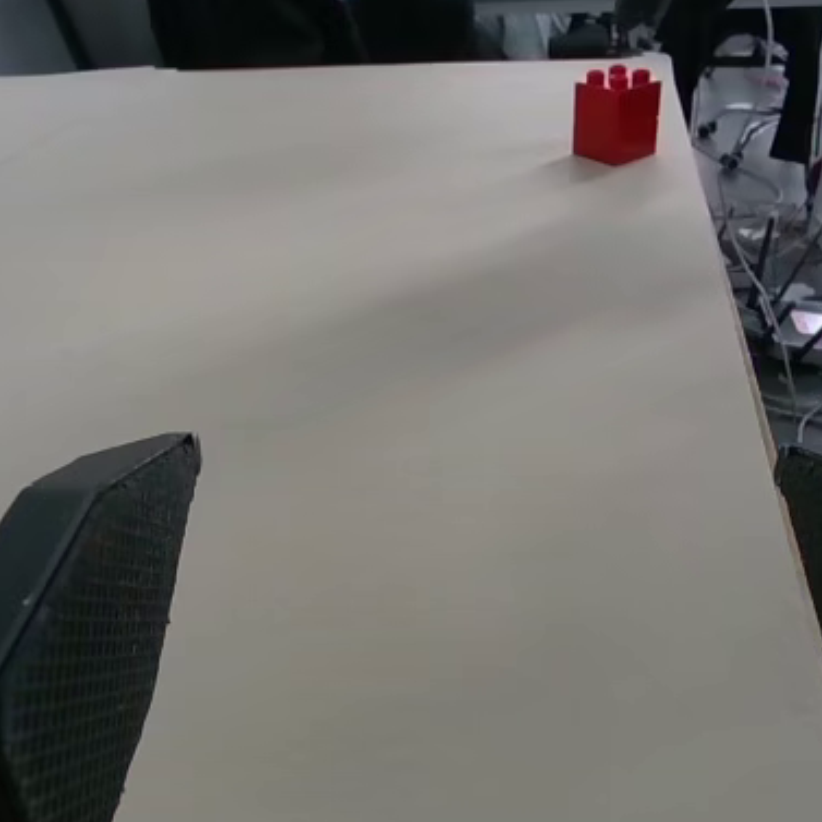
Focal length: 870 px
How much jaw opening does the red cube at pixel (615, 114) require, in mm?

The red cube at pixel (615, 114): about 43 mm.

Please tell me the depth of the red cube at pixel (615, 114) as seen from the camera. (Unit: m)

Roughly 0.429 m.

